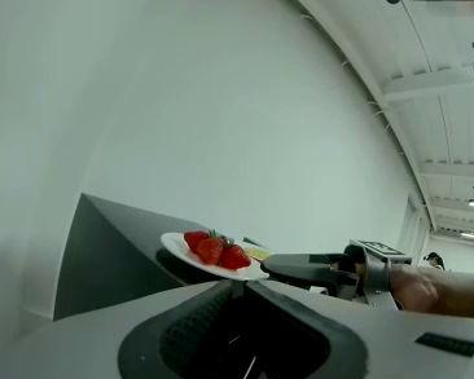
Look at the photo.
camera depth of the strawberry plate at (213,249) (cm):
22.2
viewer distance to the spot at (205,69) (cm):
88.0
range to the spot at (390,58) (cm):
131.9
